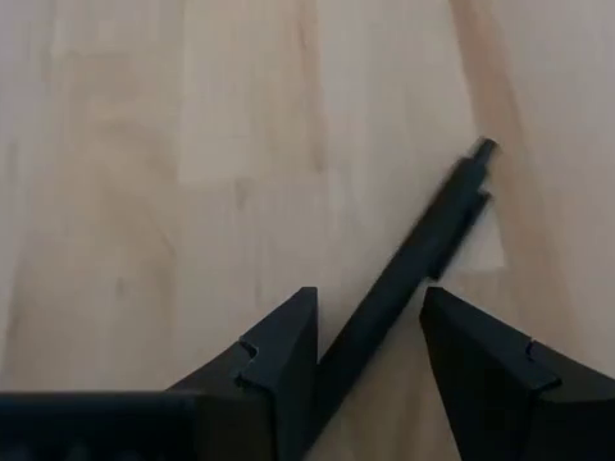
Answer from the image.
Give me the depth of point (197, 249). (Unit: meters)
0.11 m

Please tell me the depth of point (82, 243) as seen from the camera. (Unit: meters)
0.11 m

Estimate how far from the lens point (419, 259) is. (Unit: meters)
0.10 m

